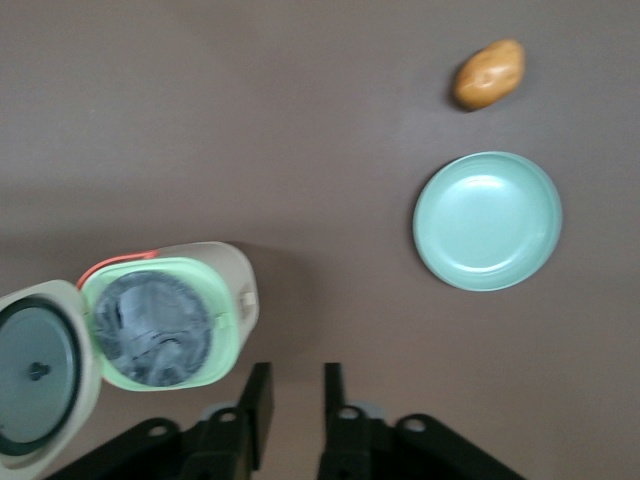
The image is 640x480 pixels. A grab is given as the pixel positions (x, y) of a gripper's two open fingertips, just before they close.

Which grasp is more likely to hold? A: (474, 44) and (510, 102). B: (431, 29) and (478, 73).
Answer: A

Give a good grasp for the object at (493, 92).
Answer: [[469, 49], [505, 104]]

